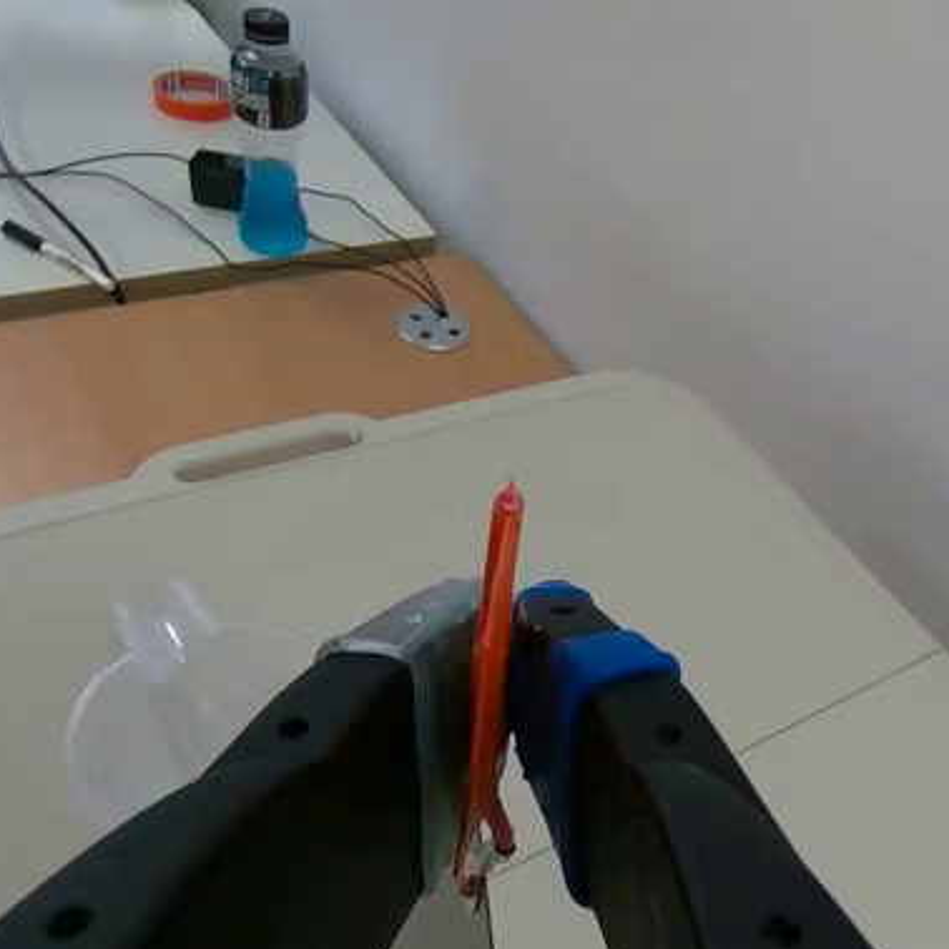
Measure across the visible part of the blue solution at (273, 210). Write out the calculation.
Real size ≈ 9.0 cm
Edge pixels: (273, 159), (273, 254)
Apparent size = 254 - 159 = 95 px
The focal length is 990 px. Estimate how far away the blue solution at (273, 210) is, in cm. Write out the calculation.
Depth = focal length * real size / apparent size = 990 * 9.0 / 95 = 93.8 cm
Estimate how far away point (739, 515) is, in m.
0.578
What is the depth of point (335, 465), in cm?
53.5
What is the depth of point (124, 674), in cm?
34.0
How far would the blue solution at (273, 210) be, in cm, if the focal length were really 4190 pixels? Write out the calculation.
Depth = focal length * real size / apparent size = 4190 * 9.0 / 95 = 396.9 cm
